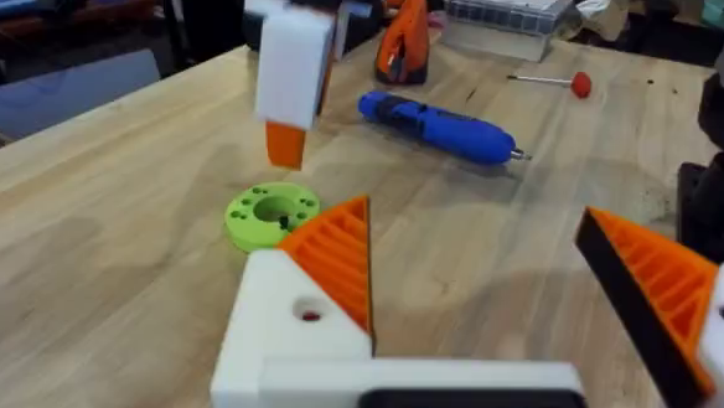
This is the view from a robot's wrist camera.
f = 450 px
What distance is the spot at (x=296, y=388) from the camera at?
Answer: Around 104 mm.
What distance is the spot at (x=104, y=216) from the camera at?
Answer: Around 440 mm.
What distance is the spot at (x=148, y=231) from the camera at?
Answer: Around 425 mm.
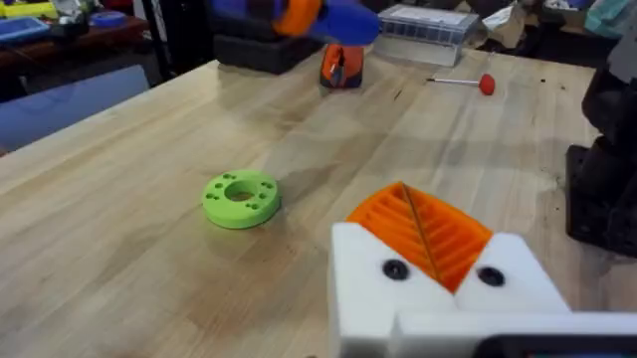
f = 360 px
What distance is the spot at (x=629, y=290) from the camera at?
Answer: Around 339 mm.
What distance is the spot at (x=35, y=129) from the camera at?
Answer: Around 1289 mm.
What distance is the spot at (x=84, y=74) from the camera at?
Answer: Around 1402 mm.
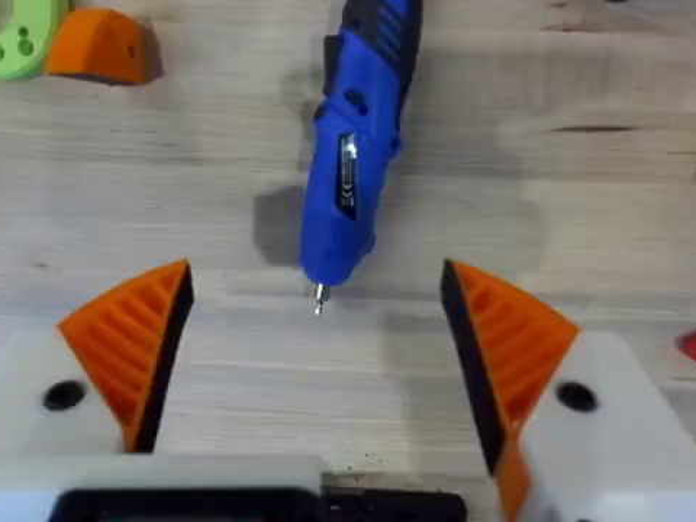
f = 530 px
What distance is the spot at (x=47, y=245) from the camera at?
Answer: Around 364 mm.
What distance is the spot at (x=3, y=126) from the camera at?
Answer: Around 341 mm.
What distance is the spot at (x=688, y=271) from the camera at?
Answer: Around 379 mm.
